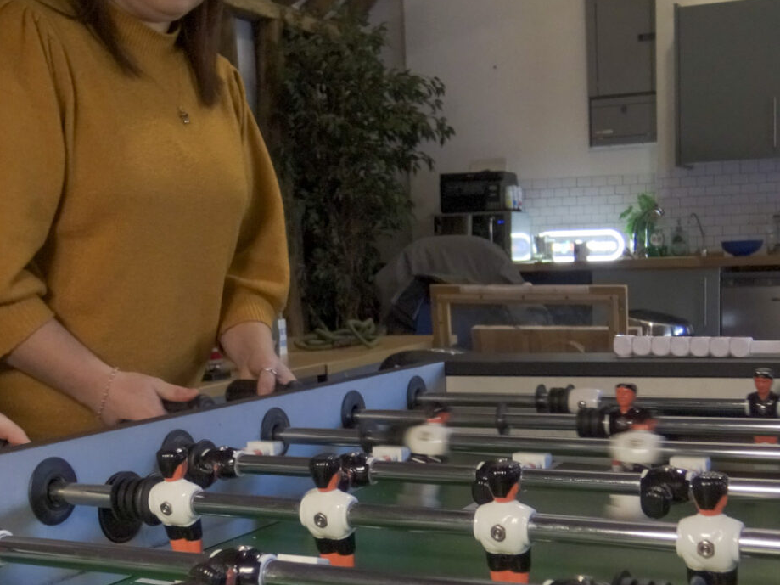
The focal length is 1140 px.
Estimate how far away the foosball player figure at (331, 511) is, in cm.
95.4
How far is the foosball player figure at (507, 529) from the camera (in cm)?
88.2
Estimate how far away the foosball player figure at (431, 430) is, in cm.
136.0
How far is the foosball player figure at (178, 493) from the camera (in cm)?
102.4
